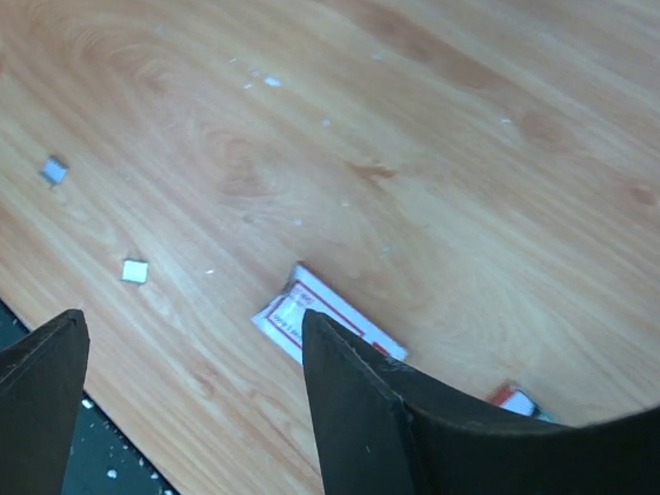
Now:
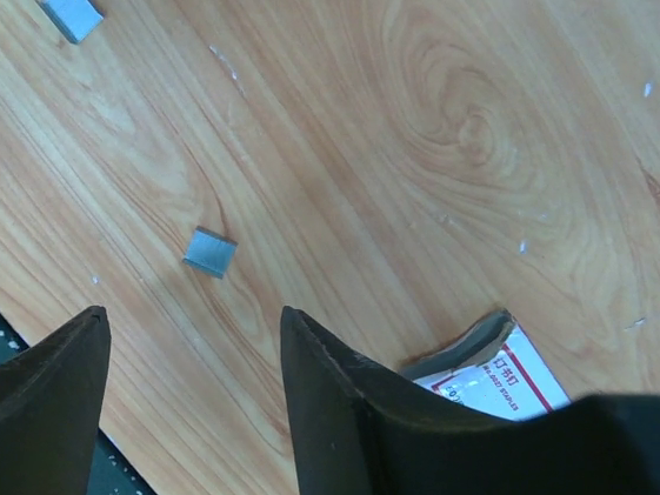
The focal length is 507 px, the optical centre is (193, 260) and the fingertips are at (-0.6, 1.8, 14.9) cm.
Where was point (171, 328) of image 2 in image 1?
[125, 325]
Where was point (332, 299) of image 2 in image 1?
[204, 283]
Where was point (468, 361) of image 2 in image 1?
[282, 296]
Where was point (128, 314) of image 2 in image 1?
[101, 322]
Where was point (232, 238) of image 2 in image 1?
[144, 260]
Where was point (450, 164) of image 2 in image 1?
[241, 189]
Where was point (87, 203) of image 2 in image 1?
[73, 263]
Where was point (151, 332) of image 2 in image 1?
[115, 330]
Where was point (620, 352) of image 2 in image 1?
[385, 271]
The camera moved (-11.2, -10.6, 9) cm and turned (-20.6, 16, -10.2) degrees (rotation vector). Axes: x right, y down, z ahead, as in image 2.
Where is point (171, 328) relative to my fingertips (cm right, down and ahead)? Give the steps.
Match in image 1: (125, 325)
Lens distortion: small
With the camera's turn undone = (125, 325) rotated by (20.6, -16, 10.2) degrees = (-28, 109)
Parallax in y = 109 - 328 = -219 px
Pixels from centre = 109 - 260 = -151 px
Depth = (focal length * move down - pixels from centre * move ahead) / parallax = (507 * (-10.6) - (-151) * 9) / (-219) = (-5374.2 - (-1359)) / (-219) = -4015.2 / (-219) = 18.3 cm
Right of the camera = (x - centre x) * depth / focal length = (171 - 193) * 18.3 / 507 = -0.8 cm
Down from the camera = (y - centre y) * depth / focal length = (328 - 260) * 18.3 / 507 = 2.5 cm
From the fingertips = (right, down, depth) - fingertips = (-0.8, 2.5, 18.3) - (-0.6, 1.8, 14.9) = (-0.2, 0.7, 3.4) cm
Would the fingertips close on that exact spot? no
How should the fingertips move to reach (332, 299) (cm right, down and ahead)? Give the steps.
Match in image 1: (204, 283)
Lens distortion: small
With the camera's turn undone = (204, 283) rotated by (20.6, -16, 10.2) degrees = (68, 81)
Parallax in x = 68 - 332 = -264 px
Pixels from centre = 68 - 193 = -125 px
Depth = (focal length * move right - pixels from centre * move ahead) / parallax = (507 * (-11.2) - (-125) * 9) / (-264) = (-5678.4 - (-1125)) / (-264) = -4553.4 / (-264) = 17.2 cm
Right of the camera = (x - centre x) * depth / focal length = (332 - 193) * 17.2 / 507 = 4.7 cm
Down from the camera = (y - centre y) * depth / focal length = (299 - 260) * 17.2 / 507 = 1.3 cm
From the fingertips = (right, down, depth) - fingertips = (4.7, 1.3, 17.2) - (-0.6, 1.8, 14.9) = (5.3, -0.5, 2.3) cm
Would the fingertips close on that exact spot? no
